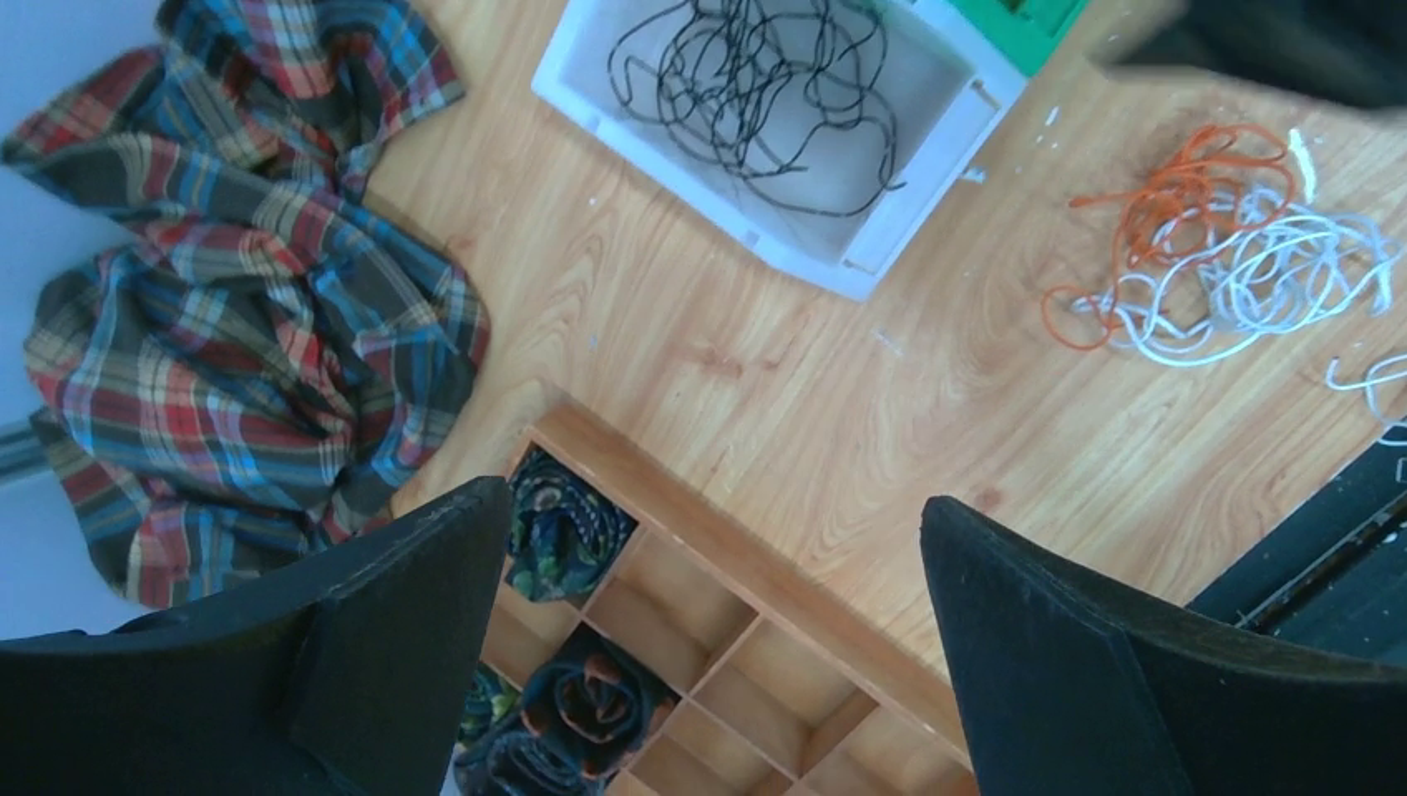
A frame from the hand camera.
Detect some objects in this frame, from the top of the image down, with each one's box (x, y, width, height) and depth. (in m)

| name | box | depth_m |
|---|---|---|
| plaid cloth | [0, 0, 488, 607] | 0.427 |
| black cord | [607, 0, 296, 217] | 0.364 |
| white plastic bin | [533, 0, 492, 300] | 0.340 |
| orange cord | [1040, 124, 256, 228] | 0.327 |
| white cord | [1070, 186, 332, 182] | 0.315 |
| wooden compartment box | [483, 403, 493, 393] | 0.470 |
| rolled dark cloth | [506, 449, 129, 153] | 0.417 |
| rolled dark cloth | [456, 629, 221, 167] | 0.462 |

